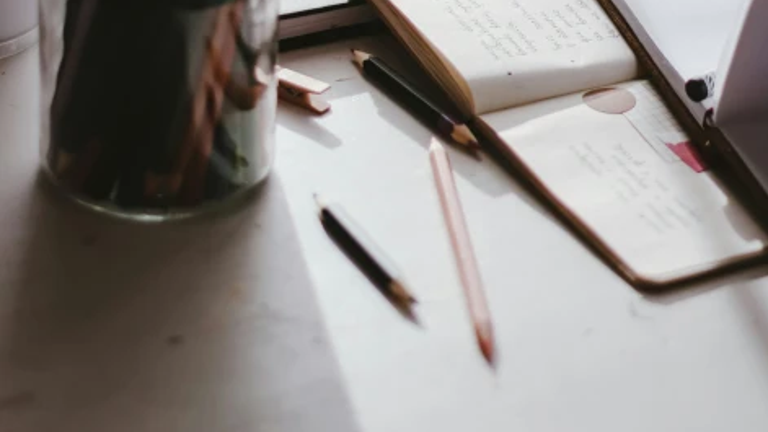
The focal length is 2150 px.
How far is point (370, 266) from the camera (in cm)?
83.8
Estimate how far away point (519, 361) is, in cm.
79.9
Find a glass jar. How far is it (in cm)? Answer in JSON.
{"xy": [157, 70], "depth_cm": 82.3}
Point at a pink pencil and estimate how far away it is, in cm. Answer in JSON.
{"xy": [462, 248], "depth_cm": 84.4}
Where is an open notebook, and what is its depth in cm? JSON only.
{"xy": [566, 51], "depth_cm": 94.4}
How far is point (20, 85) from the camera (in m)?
0.943
